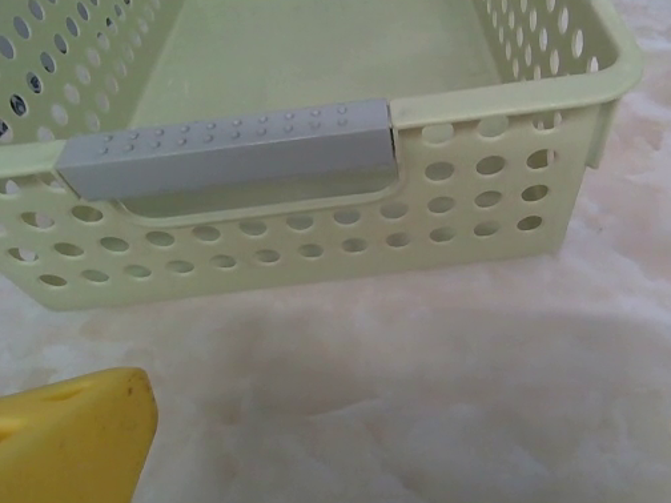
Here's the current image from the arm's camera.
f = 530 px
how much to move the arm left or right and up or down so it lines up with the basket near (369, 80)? Left by 0.9 inches, up by 0.4 inches.
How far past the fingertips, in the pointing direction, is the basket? 8.2 inches.
